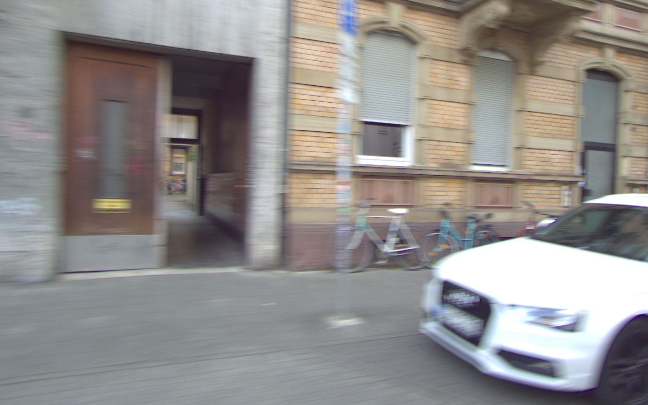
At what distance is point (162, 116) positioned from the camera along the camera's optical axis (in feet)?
21.4

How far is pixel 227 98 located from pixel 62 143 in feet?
17.0

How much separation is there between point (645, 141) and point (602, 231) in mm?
6313

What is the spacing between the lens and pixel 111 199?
20.8 feet

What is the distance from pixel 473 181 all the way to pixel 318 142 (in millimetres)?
3017

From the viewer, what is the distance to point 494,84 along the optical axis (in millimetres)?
8308

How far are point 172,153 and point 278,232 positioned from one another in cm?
3444

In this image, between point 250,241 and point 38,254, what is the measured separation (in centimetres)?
262

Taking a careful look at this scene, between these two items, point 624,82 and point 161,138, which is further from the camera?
point 624,82

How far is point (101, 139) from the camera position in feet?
20.4

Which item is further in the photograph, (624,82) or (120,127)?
(624,82)

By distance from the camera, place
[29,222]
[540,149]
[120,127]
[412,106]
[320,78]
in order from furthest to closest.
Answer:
[540,149] > [412,106] > [320,78] > [120,127] > [29,222]

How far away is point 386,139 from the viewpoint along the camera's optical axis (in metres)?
30.9

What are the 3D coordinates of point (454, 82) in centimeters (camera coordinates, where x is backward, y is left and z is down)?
(-782, -232, -205)

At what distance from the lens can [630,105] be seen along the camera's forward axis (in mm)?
9378

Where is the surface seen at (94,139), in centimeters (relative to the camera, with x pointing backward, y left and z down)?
(-621, 310, -83)

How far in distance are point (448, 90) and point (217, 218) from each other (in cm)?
679

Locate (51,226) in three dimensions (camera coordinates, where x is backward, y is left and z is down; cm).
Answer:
(-599, 350, 29)

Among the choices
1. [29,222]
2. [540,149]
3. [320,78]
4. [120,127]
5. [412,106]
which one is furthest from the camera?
[540,149]

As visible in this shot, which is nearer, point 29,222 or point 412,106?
point 29,222

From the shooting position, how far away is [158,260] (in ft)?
21.6

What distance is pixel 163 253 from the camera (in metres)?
7.63

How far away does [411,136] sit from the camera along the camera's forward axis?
25.3 ft
